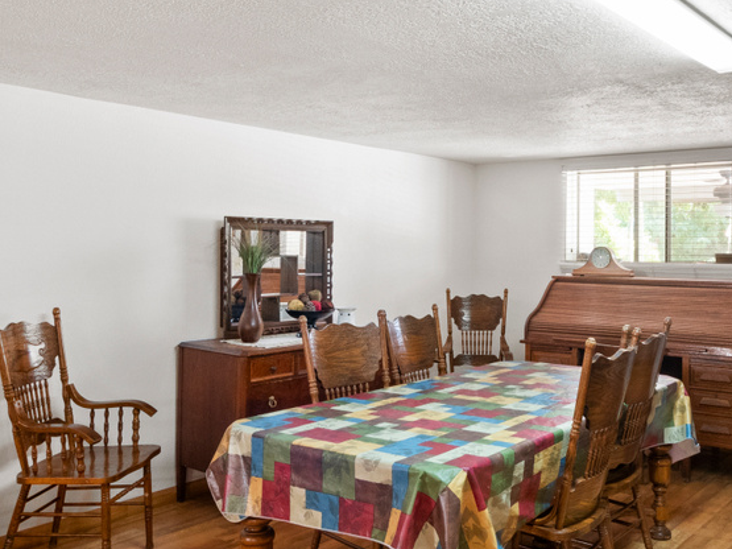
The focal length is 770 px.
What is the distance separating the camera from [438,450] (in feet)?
7.31

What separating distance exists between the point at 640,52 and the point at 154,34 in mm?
1672

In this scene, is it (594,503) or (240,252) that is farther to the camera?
(240,252)

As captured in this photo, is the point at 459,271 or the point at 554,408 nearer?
the point at 554,408

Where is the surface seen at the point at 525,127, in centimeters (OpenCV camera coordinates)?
(91, -83, 426)

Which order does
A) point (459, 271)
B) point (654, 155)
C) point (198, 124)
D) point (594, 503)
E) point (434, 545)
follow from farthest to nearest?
1. point (459, 271)
2. point (654, 155)
3. point (198, 124)
4. point (594, 503)
5. point (434, 545)

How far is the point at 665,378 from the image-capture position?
11.0 ft

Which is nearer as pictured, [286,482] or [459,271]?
[286,482]

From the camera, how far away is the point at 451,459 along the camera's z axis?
2.12m

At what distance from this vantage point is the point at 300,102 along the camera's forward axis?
3808 millimetres

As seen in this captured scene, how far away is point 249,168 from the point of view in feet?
15.0

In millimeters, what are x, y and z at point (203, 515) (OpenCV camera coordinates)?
(-803, 1227, 4063)

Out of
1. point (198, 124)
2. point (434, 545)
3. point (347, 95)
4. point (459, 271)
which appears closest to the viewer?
point (434, 545)

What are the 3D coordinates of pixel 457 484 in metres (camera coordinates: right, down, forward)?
(0.24, 0.55, 1.99)

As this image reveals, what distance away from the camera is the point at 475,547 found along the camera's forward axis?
204cm

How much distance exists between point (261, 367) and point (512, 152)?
246 centimetres

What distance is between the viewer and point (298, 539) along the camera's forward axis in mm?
3684

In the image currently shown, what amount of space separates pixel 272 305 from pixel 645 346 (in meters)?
2.54

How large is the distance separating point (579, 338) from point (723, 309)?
93cm

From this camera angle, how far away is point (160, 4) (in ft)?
7.81

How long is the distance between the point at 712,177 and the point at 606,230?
86 centimetres

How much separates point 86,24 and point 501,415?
188 cm

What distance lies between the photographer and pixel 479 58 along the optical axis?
9.34 ft
